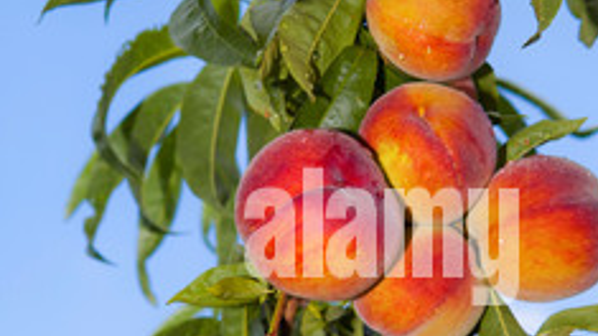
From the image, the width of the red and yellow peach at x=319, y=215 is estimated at 7.3 centimeters.
